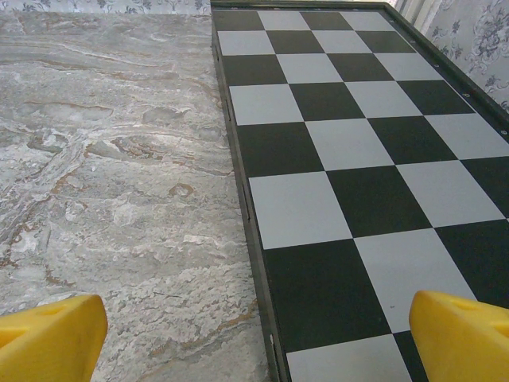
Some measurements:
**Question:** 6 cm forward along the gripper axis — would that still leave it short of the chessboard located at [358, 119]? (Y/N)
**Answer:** Y

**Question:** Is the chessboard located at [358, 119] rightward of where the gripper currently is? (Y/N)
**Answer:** Y

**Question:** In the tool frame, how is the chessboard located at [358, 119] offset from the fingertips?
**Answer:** 6.2 cm right, 3.1 cm up and 11.9 cm forward

